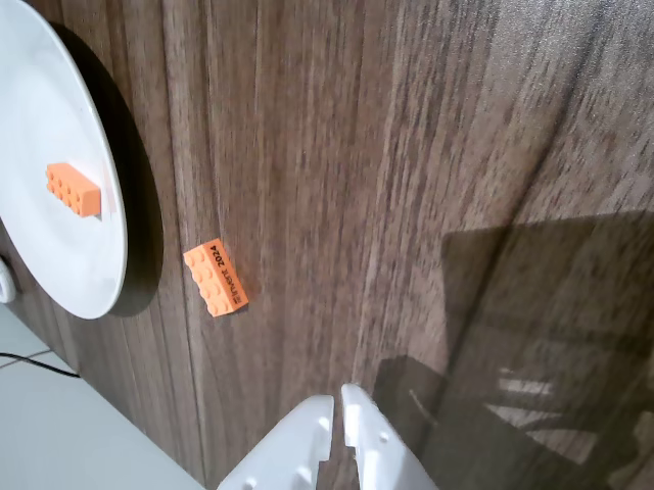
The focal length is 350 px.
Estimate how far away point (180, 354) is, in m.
0.234
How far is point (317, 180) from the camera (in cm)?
12.5
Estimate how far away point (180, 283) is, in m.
0.205
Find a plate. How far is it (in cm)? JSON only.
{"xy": [51, 92], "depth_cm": 20.6}
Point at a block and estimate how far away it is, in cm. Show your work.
Position in the image: (217, 277)
Edges: (200, 244), (231, 312)
Apparent span = √((231 - 200)² + (312 - 244)²) = 75 px
Actual span ≈ 3.5 cm
Distance from the camera = focal length × actual span / apparent span = 350 × 3.5 / 75 = 16.3 cm
